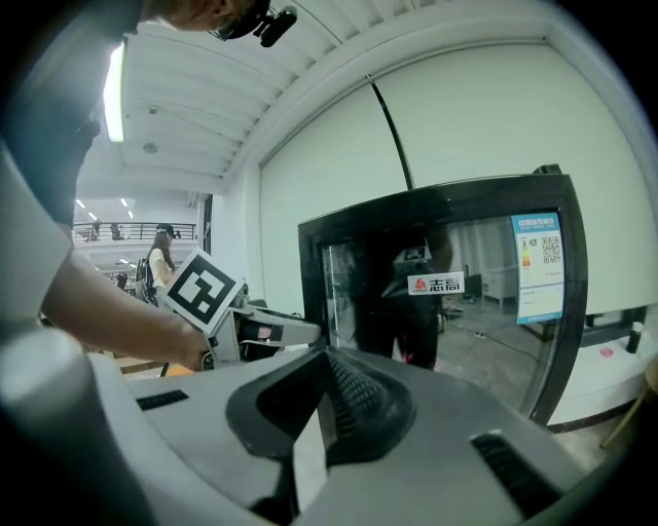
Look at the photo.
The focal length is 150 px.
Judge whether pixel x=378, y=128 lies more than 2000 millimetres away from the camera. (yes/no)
No
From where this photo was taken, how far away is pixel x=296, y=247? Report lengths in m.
Roughly 1.436 metres
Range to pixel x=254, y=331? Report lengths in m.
Roughly 0.163 metres
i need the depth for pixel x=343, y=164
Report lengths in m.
Roughly 1.077 metres
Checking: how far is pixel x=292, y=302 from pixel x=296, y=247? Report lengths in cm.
Roughly 55.1 centimetres
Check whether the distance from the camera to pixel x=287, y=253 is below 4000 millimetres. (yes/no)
Yes
